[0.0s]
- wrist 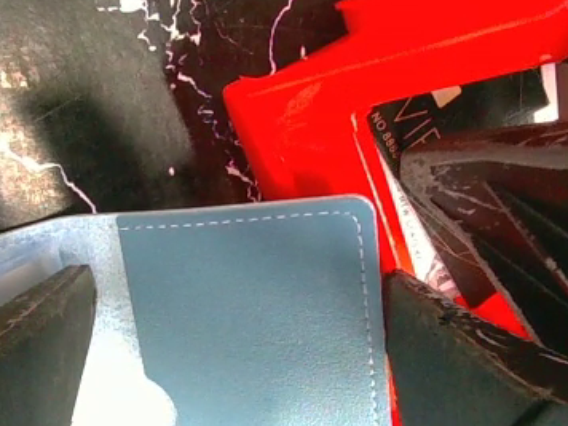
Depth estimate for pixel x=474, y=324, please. Maybe 11 cm.
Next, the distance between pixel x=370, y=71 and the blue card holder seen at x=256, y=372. My estimate is 7 cm.
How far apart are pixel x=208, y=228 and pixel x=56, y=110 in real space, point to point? The distance is about 5 cm.
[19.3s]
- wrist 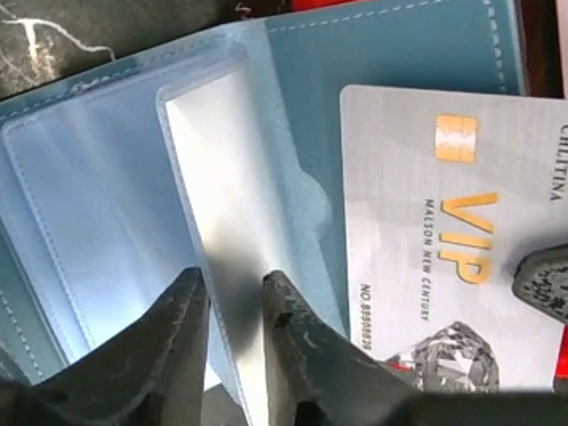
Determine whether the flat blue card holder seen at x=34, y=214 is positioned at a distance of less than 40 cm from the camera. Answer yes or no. Yes
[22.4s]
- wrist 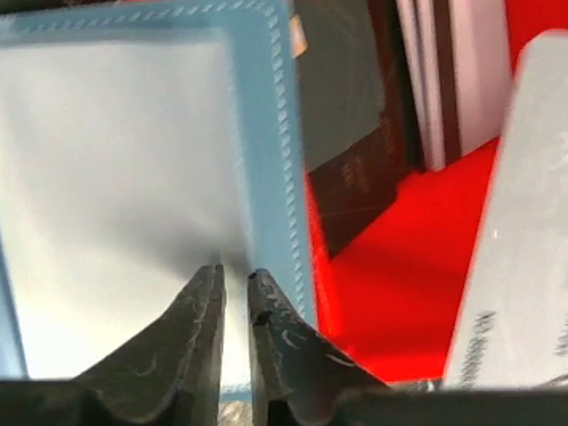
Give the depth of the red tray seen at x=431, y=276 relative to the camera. Close to 20 cm.
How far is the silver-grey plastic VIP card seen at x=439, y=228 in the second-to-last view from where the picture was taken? It's roughly 15 cm from the lens.
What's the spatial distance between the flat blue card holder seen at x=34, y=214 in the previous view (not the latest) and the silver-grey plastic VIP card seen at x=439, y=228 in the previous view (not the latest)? Approximately 10 cm.
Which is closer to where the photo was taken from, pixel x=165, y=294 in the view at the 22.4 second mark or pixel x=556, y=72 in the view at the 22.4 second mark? That would be pixel x=556, y=72 in the view at the 22.4 second mark.
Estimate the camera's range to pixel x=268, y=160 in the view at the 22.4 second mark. It's 14 cm away.
